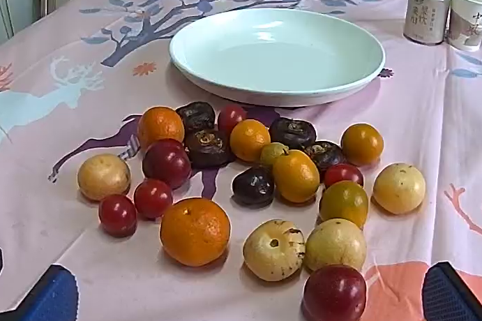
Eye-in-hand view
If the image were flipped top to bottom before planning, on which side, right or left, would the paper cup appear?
Right
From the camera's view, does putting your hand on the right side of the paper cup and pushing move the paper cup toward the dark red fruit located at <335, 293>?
Yes
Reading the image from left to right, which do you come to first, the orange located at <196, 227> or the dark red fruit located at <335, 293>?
The orange
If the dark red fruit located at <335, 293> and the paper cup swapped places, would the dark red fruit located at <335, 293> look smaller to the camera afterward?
Yes
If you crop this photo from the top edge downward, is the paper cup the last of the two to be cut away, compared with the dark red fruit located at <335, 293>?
No
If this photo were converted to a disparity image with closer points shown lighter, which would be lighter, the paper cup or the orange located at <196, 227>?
The orange
